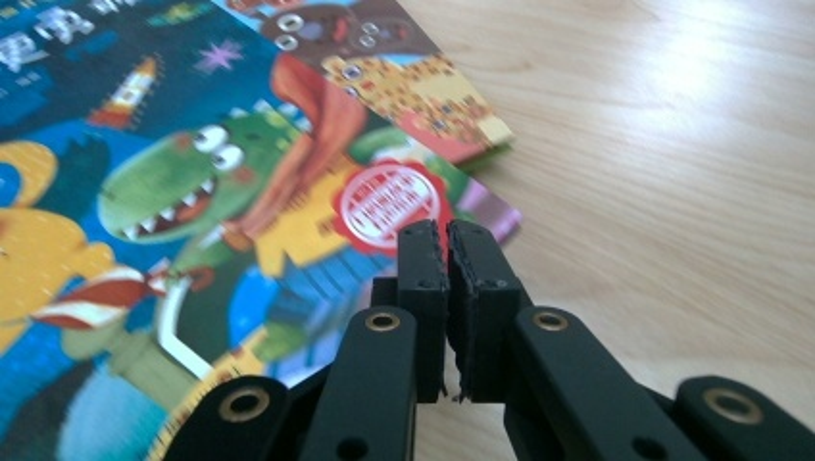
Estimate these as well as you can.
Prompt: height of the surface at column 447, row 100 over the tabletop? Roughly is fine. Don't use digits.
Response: Twenty-one millimetres

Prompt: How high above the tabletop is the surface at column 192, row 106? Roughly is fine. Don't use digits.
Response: Thirty millimetres

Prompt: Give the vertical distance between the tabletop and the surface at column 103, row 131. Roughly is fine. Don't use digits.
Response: Thirty-one millimetres

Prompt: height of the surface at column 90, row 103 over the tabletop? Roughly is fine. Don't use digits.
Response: Thirty-one millimetres

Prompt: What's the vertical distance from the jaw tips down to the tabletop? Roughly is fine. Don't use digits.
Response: Thirty-nine millimetres

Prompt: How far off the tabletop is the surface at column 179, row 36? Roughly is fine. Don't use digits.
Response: Thirty millimetres

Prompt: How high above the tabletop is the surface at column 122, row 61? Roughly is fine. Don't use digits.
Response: Thirty-one millimetres

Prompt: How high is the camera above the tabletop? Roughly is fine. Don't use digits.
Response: One hundred thirty-nine millimetres

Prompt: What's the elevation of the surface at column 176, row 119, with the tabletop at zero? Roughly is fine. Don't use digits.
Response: Thirty millimetres

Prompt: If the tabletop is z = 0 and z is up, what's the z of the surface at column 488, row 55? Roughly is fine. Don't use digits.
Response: Zero millimetres

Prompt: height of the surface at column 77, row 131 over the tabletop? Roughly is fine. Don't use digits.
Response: Thirty-one millimetres

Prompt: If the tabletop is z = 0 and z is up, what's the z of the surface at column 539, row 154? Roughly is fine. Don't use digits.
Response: Zero millimetres

